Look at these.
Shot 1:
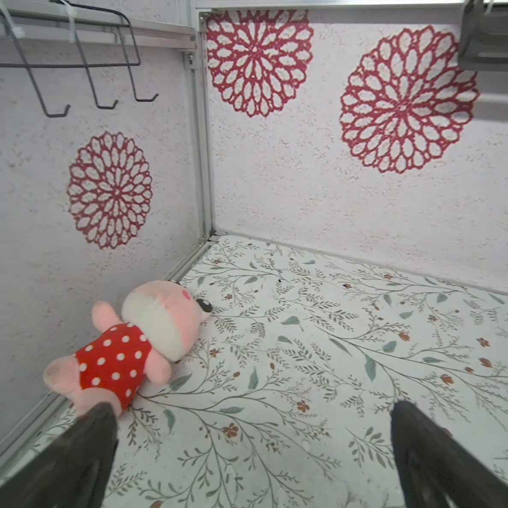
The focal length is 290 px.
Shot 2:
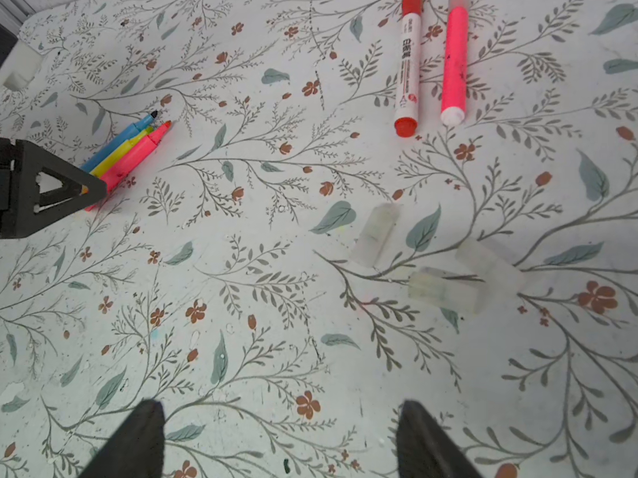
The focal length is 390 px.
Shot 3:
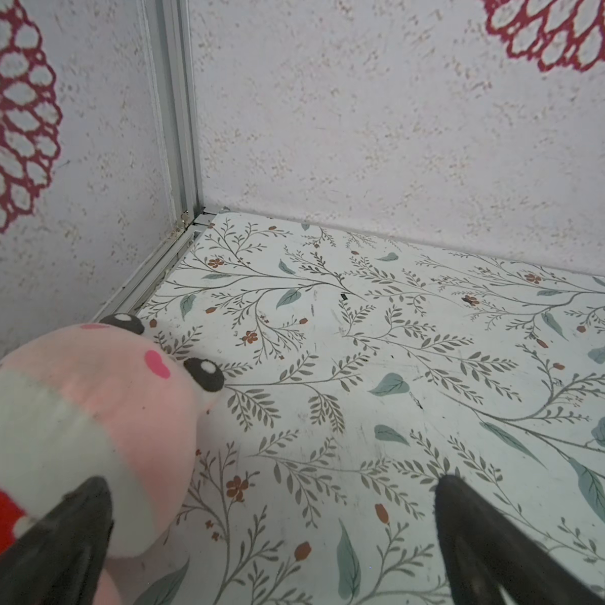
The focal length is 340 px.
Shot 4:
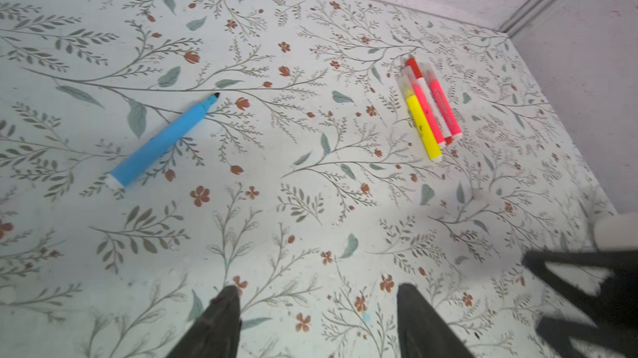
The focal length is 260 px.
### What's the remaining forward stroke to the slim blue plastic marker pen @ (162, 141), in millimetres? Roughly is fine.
About 153 mm

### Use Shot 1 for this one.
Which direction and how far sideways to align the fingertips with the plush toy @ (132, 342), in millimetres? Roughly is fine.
143 mm to the left

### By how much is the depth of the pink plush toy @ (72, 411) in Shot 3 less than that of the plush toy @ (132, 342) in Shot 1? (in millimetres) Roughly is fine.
199 mm

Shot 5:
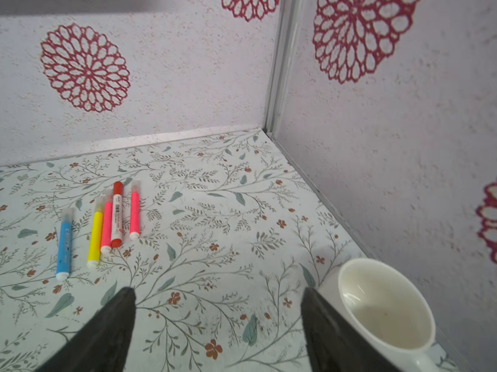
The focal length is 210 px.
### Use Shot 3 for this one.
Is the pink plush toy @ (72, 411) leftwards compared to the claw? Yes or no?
Yes

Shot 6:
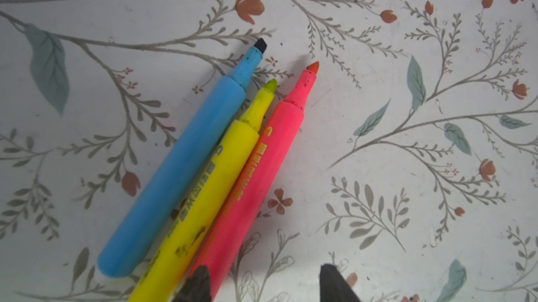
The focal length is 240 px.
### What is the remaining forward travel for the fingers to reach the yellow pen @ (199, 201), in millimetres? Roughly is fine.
About 21 mm

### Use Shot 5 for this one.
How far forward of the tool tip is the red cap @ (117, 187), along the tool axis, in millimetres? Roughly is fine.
About 310 mm

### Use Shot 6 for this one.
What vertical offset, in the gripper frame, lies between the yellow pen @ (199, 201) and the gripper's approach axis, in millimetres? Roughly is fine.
20 mm up

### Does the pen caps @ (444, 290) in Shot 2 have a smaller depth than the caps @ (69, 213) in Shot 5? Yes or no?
Yes

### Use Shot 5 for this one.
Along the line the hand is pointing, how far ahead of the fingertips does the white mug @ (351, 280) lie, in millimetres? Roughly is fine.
About 109 mm

